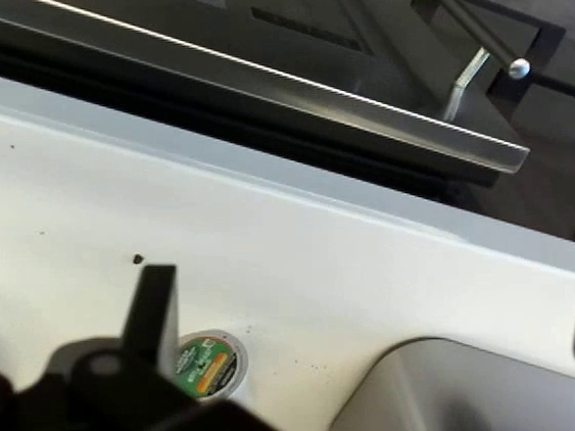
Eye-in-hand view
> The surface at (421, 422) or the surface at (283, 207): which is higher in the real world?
The surface at (421, 422).
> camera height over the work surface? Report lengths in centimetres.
32.3 centimetres.
